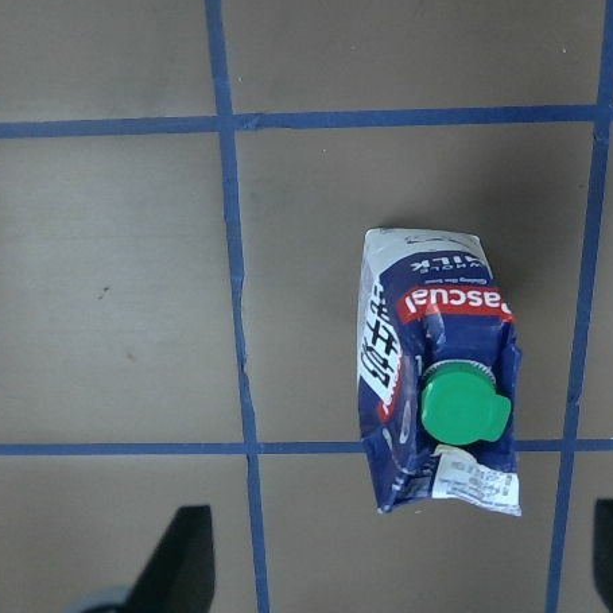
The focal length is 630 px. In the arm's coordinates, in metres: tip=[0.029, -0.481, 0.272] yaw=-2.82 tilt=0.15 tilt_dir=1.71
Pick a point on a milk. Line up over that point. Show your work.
Milk: at (439, 371)
Going straight down, the gripper lands at: (386, 327)
Error right in the image ~ 0.020 m
Error up in the image ~ 0.002 m
Image right, in the arm's axes = (cos(yaw), sin(yaw)) = (cos(-2.82), sin(-2.82)) = (-0.949, -0.316)
Image up, in the arm's axes = (-sin(yaw), cos(yaw)) = (0.316, -0.949)
Move = error right * image right + error up * image up = 0.020 * (-0.949, -0.316) + 0.002 * (0.316, -0.949) = (-0.018, -0.008) m
Goal = tip + move = (0.029, -0.481) + (-0.018, -0.008) = (0.011, -0.489) m
Length of the move = sqrt((-0.018)**2 + (-0.008)**2) = 0.01970 m
Already lined up (within 0.02 m)? 0.01970 < 0.02, so yes
